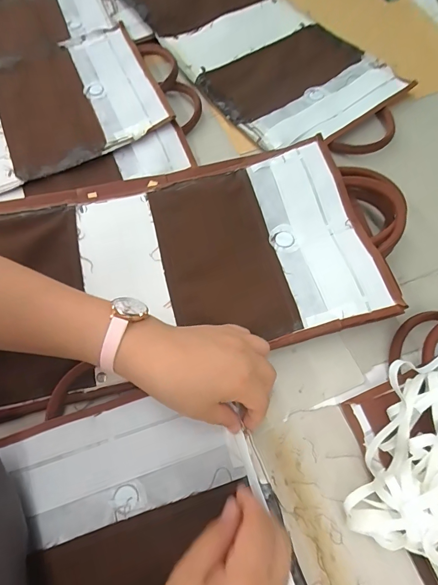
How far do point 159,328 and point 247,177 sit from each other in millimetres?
241

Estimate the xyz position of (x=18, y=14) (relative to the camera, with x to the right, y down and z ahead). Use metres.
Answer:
(-0.376, -0.518, 0.676)

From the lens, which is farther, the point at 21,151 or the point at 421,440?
the point at 21,151

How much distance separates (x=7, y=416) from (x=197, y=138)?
1.327ft

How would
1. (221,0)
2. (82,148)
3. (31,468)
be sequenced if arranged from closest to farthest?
(31,468) → (82,148) → (221,0)

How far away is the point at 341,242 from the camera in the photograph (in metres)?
0.394

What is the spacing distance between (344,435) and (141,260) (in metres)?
0.274

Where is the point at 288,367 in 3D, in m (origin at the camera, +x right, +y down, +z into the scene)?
(0.071, 0.076, 0.369)

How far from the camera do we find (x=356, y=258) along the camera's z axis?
1.242 feet

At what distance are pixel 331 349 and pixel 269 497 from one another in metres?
0.152

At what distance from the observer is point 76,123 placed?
1.690 feet

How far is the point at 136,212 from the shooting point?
0.424 meters

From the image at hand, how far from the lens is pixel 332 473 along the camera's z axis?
0.330 meters

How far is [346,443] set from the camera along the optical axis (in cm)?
33.9

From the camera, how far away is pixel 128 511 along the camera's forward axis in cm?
31.1

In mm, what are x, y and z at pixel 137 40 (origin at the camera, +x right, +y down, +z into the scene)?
(-129, -400, 574)

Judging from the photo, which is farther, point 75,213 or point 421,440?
point 75,213

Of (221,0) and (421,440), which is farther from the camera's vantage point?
(221,0)

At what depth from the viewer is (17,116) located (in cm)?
53.5

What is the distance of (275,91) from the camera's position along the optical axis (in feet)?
1.727

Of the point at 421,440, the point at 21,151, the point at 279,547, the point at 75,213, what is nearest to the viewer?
the point at 279,547

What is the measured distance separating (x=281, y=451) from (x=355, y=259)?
8.07 inches

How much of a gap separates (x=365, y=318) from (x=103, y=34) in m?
0.588
